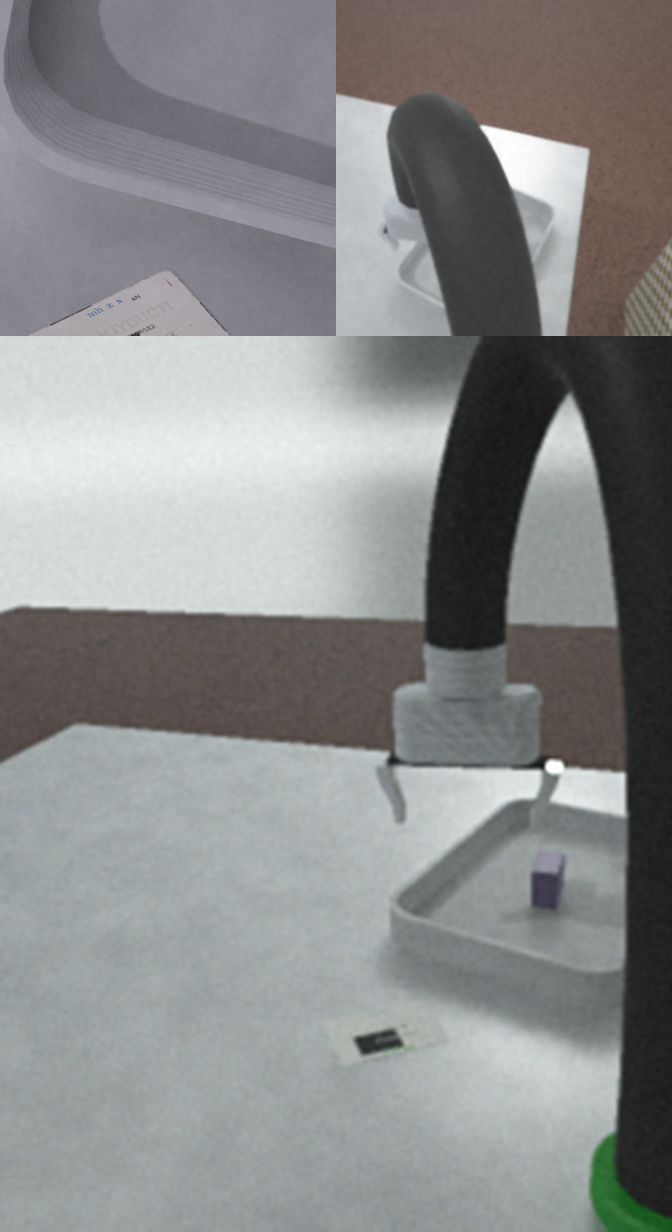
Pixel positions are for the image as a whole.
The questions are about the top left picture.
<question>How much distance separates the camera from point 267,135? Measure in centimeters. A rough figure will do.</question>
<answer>20 cm or so.</answer>
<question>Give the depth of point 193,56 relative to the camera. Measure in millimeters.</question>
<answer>Estimated at 188 mm.</answer>
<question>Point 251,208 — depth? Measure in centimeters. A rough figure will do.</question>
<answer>That's 19 cm.</answer>
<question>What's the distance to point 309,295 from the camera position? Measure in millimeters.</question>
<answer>About 254 mm from the camera.</answer>
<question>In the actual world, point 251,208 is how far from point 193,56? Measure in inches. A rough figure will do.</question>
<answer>Around 2 in.</answer>
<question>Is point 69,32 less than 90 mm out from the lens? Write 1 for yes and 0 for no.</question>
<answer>0</answer>
